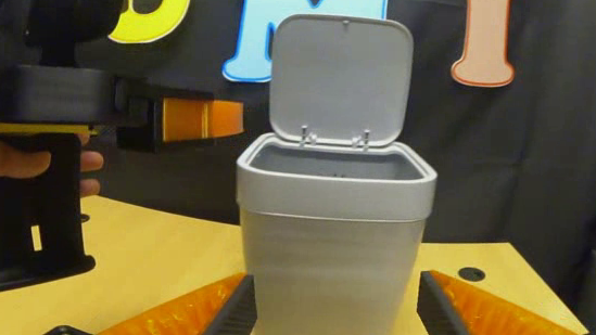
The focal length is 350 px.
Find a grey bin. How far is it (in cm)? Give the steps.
Location: (337, 183)
Endpoints: (236, 176), (433, 194)
Size in the image = √((433 − 236)² + (194 − 176)²) = 198 px
True size ≈ 18.1 cm
Distance from the camera = focal length × true size ÷ size in the image = 350 × 18.1 ÷ 198 = 32.0 cm
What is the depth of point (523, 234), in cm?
75.1
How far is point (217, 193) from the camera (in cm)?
75.7
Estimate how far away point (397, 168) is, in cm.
49.9
